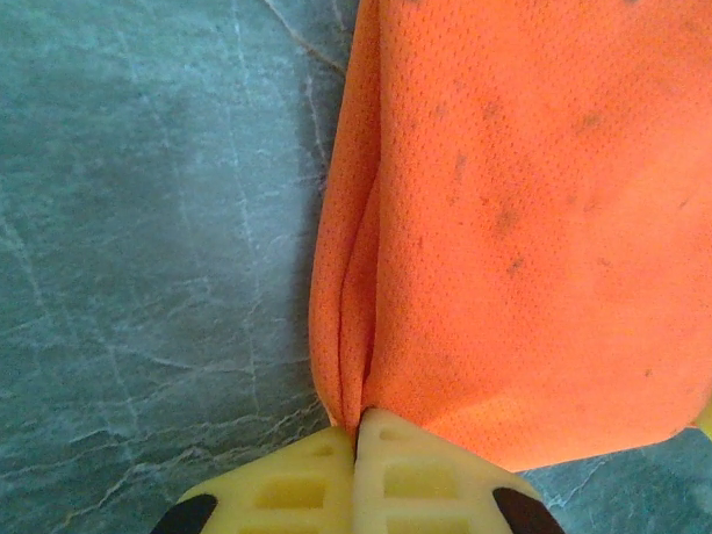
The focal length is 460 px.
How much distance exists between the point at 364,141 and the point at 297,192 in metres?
0.015

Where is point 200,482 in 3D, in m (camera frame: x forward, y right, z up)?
(0.086, -0.030, -0.041)

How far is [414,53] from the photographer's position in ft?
0.257

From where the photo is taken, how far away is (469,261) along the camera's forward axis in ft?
0.313

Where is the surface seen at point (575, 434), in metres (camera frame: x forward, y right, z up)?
(0.127, 0.061, -0.047)

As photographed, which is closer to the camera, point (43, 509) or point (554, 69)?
point (43, 509)

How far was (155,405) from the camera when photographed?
0.079 m

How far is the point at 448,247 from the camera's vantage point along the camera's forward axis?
0.300 ft

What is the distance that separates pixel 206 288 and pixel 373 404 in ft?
0.132

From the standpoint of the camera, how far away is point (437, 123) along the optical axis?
0.276 feet

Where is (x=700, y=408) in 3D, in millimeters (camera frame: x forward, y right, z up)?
(157, 118, -48)

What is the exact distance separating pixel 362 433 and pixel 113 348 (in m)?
0.045

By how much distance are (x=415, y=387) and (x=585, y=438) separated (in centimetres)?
6.8

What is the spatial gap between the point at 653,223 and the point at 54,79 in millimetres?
138

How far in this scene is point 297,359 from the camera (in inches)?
3.59

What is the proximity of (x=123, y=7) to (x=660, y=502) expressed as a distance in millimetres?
249

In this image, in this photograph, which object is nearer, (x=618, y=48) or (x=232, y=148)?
(x=232, y=148)

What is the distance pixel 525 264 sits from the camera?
104 millimetres

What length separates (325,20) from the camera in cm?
7.9

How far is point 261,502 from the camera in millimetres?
67

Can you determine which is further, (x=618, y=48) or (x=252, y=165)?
(x=618, y=48)
